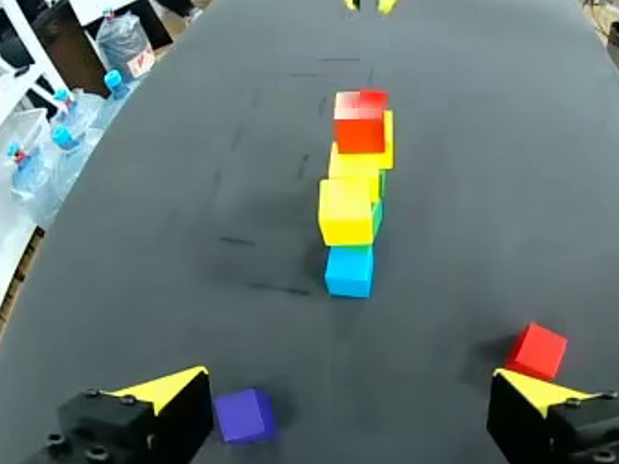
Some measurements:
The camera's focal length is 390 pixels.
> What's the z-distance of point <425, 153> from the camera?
34.8 centimeters.
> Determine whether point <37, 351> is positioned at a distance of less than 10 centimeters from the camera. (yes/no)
No.
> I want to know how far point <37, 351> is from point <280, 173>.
31.1 centimeters.
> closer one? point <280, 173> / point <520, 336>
Point <520, 336>.
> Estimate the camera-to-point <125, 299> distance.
32.2 centimeters.
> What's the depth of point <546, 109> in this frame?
35.5 centimeters.
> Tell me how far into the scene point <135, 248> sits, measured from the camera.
35.1 centimeters.
